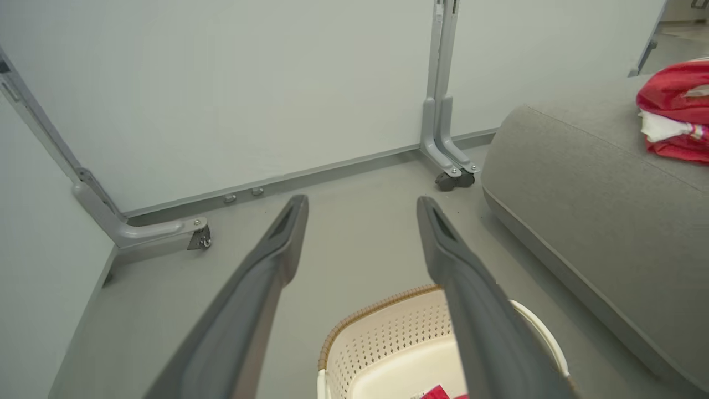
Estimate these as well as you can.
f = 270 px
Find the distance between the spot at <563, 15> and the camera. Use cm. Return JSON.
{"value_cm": 84.1}
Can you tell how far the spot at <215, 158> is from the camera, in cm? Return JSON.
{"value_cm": 73.9}
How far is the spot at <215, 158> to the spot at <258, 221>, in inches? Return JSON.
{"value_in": 8.4}
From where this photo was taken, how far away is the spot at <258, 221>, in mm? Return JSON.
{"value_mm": 795}
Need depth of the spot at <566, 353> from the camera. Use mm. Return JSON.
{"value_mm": 476}
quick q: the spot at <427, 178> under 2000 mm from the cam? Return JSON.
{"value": true}
